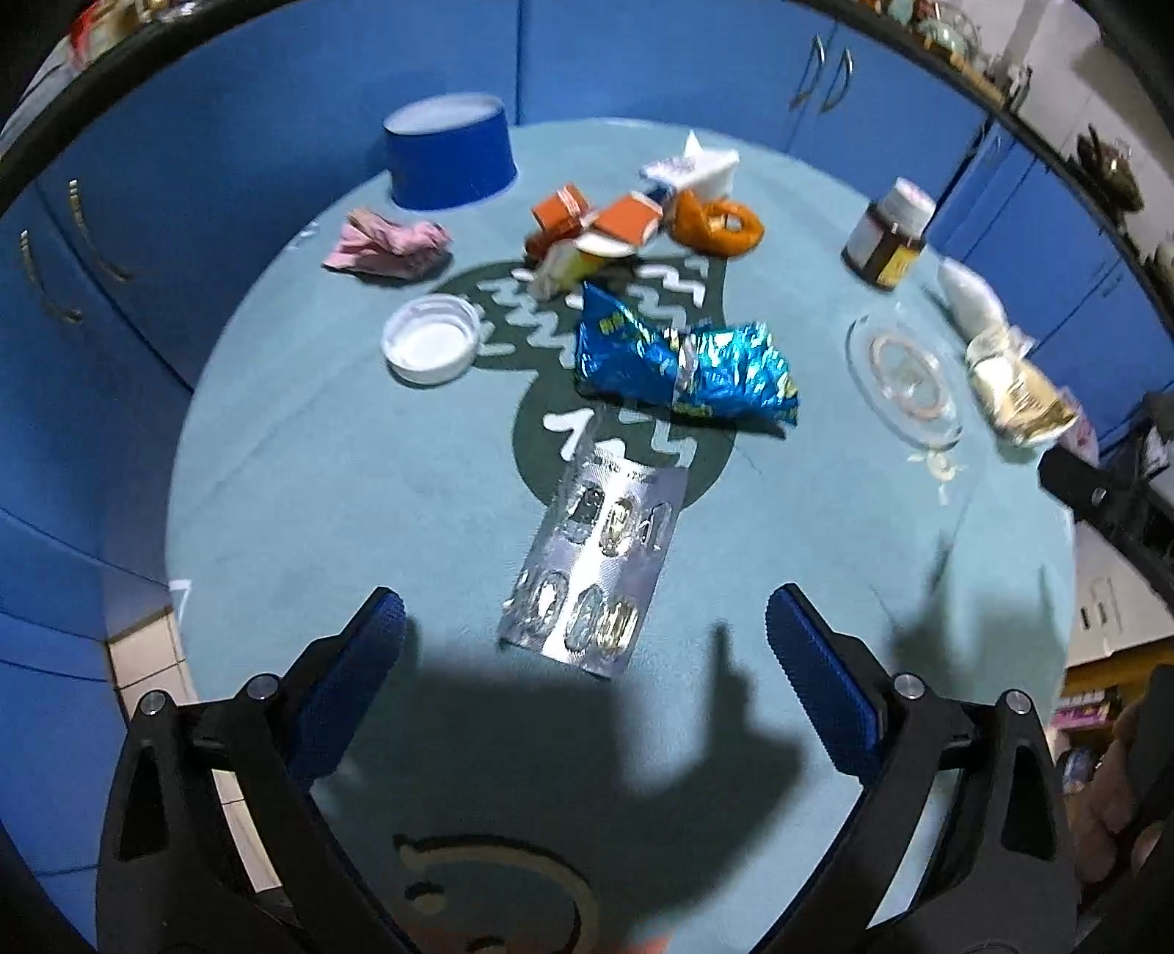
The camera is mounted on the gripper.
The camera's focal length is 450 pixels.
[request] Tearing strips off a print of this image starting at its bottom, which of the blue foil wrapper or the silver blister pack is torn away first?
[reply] the silver blister pack
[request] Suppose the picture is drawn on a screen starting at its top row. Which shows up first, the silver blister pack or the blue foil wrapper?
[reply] the blue foil wrapper
